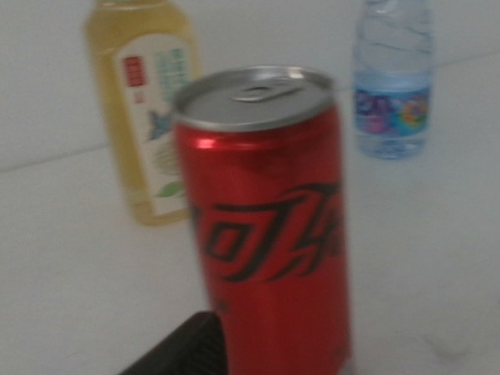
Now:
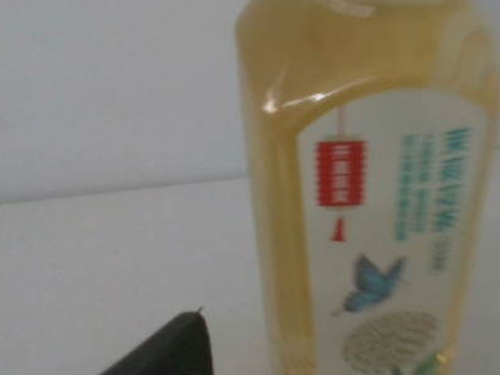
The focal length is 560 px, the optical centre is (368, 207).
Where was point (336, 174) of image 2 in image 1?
[132, 71]
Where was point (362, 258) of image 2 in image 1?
[152, 111]
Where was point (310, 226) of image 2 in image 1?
[126, 97]
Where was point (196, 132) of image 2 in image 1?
[54, 120]
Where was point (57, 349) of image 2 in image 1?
[2, 222]
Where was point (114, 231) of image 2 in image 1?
[15, 177]
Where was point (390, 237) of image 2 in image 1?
[160, 99]
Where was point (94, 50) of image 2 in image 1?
out of view
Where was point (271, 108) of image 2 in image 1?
[101, 51]
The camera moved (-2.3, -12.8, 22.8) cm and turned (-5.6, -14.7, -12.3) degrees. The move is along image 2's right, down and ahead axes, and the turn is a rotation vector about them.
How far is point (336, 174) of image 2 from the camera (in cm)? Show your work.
In image 1: (132, 71)
Lens distortion: small
Without the rotation = (132, 71) rotated by (5.6, 14.7, 12.3) degrees = (320, -9)
Disparity in y = -9 - 174 = -183 px
Pixels from centre = -9 - 207 = -216 px
Depth = (focal length * move down - pixels from centre * move ahead) / disparity = (560 * (-12.8) - (-216) * 22.8) / (-183) = (-7168 - (-4924.8)) / (-183) = -2243.2 / (-183) = 12.3 cm
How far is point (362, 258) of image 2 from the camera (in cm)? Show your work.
In image 1: (152, 111)
Lens distortion: small
Without the rotation = (152, 111) rotated by (5.6, 14.7, 12.3) degrees = (331, 33)
Disparity in y = 33 - 258 = -225 px
Pixels from centre = 33 - 207 = -174 px
Depth = (focal length * move down - pixels from centre * move ahead) / disparity = (560 * (-12.8) - (-174) * 22.8) / (-225) = (-7168 - (-3967.2)) / (-225) = -3200.8 / (-225) = 14.2 cm
